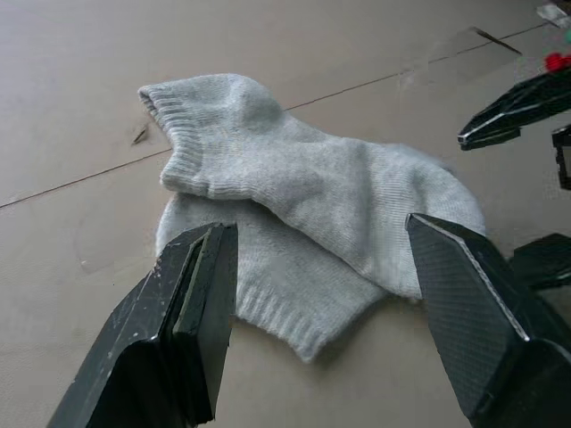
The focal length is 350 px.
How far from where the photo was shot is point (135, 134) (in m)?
0.205

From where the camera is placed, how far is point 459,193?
0.714 ft

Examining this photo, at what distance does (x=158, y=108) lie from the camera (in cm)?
20.4

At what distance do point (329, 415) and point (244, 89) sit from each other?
19.1 centimetres

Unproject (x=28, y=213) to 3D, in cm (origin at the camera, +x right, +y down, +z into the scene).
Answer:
(-12.6, 0.0, 17.0)

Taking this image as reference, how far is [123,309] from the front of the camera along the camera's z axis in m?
0.062

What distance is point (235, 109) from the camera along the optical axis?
215mm

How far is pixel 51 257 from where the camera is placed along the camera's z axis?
16.2 cm

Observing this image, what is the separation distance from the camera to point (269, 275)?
0.169 meters

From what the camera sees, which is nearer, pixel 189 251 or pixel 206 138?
pixel 189 251

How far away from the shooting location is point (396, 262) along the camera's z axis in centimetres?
18.6

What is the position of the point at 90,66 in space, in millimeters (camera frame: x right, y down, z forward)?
(-128, -96, 227)

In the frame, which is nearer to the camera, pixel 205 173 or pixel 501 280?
pixel 501 280

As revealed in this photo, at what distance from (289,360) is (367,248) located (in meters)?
0.069

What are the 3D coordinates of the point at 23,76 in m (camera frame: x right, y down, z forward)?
(-0.158, -0.082, 0.208)

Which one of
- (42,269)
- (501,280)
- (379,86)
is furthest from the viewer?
(379,86)

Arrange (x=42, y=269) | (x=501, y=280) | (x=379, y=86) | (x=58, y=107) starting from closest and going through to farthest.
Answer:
(x=501, y=280) < (x=42, y=269) < (x=58, y=107) < (x=379, y=86)

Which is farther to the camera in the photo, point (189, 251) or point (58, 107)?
point (58, 107)

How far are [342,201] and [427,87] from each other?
0.218 meters

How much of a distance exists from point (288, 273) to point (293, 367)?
1.72 inches

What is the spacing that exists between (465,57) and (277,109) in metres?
0.296

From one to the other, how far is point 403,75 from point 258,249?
26.0 centimetres

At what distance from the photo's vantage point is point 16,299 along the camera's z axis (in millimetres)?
147
